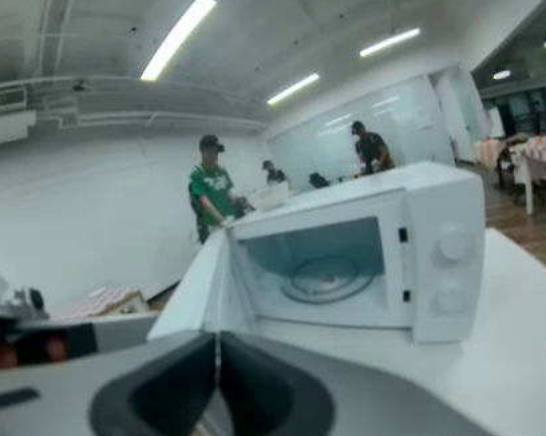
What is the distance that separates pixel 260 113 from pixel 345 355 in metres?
6.35

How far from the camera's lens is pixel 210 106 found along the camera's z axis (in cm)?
415.9

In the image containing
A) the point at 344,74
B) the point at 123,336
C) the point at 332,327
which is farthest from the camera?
the point at 344,74

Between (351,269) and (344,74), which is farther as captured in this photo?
(344,74)

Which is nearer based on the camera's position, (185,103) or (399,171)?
(399,171)

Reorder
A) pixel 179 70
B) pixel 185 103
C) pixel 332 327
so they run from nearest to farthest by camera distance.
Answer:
pixel 332 327
pixel 179 70
pixel 185 103

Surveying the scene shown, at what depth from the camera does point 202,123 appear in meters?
3.87

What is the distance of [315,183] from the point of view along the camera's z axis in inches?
197.72

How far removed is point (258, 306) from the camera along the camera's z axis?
46.5cm

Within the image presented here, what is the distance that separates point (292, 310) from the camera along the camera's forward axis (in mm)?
434

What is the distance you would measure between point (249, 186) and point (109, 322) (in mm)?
5091

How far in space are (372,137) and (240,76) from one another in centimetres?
332.9

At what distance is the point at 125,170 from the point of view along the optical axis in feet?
8.40

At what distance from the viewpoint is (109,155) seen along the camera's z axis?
237.0cm

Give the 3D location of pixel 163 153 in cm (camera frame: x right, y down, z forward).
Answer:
(-191.9, -123.4, 322.9)

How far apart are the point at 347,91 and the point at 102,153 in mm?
5300

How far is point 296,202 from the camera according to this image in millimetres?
453

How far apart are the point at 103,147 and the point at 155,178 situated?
3.275ft

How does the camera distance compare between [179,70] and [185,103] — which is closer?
[179,70]

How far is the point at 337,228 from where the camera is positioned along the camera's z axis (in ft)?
1.93

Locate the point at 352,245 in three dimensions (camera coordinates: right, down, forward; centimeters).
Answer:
(22.7, 7.4, 57.7)

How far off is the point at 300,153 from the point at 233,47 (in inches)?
121.93

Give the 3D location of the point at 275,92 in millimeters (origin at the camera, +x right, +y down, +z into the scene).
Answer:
(184, -3260, 4970)
